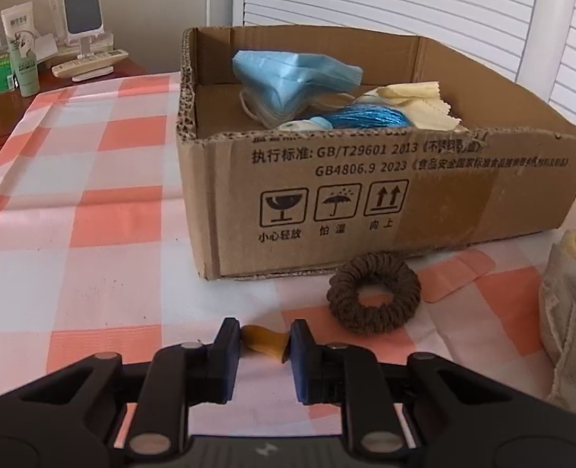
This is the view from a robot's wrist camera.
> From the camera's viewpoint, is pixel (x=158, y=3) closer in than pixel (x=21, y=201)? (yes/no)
No.
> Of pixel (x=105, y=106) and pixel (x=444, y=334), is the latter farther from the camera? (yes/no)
No.
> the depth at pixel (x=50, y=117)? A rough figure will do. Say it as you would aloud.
Thirty-two centimetres.
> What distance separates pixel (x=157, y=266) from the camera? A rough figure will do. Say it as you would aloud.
Nineteen centimetres.
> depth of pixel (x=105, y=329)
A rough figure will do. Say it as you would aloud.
Sixteen centimetres.
